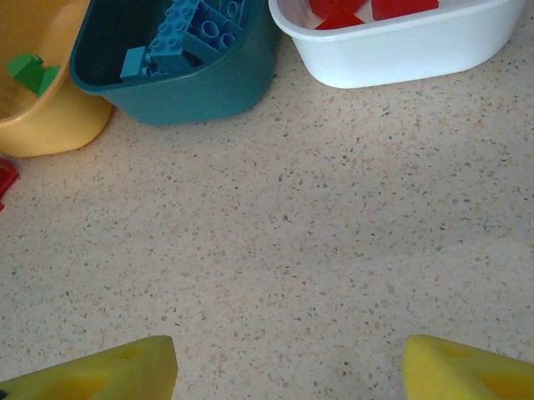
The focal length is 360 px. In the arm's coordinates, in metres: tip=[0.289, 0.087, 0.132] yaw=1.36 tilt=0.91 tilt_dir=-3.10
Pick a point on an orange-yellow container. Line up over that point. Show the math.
Orange-yellow container: pixel (58, 121)
Spot straight below the gripper: (354, 364)
Offset right in the image ~ -0.224 m
Offset up in the image ~ 0.190 m
Image right, in the arm's axes = (cos(yaw), sin(yaw)) = (cos(1.36), sin(1.36)) = (0.209, 0.978)
Image up, in the arm's axes = (-sin(yaw), cos(yaw)) = (-0.978, 0.209)
Move = offset right * image right + offset up * image up = -0.224 * (0.209, 0.978) + 0.190 * (-0.978, 0.209) = (-0.233, -0.179) m
Target = tip + move = (0.289, 0.087) + (-0.233, -0.179) = (0.056, -0.092) m
Distance to move = sqrt((-0.233)**2 + (-0.179)**2) = 0.294 m
Lined up before moving (within 0.02 m)? 0.294 >= 0.02, so no
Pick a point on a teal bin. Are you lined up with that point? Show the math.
Teal bin: pixel (222, 88)
Spot straight below the gripper: (354, 364)
Offset right in the image ~ -0.072 m
Offset up in the image ~ 0.182 m
Image right, in the arm's axes = (cos(yaw), sin(yaw)) = (cos(1.36), sin(1.36)) = (0.209, 0.978)
Image up, in the arm's axes = (-sin(yaw), cos(yaw)) = (-0.978, 0.209)
Move = offset right * image right + offset up * image up = -0.072 * (0.209, 0.978) + 0.182 * (-0.978, 0.209) = (-0.193, -0.032) m
Target = tip + move = (0.289, 0.087) + (-0.193, -0.032) = (0.096, 0.055) m
Distance to move = sqrt((-0.193)**2 + (-0.032)**2) = 0.196 m
Lined up (within 0.02 m)? 0.196 >= 0.02, so no
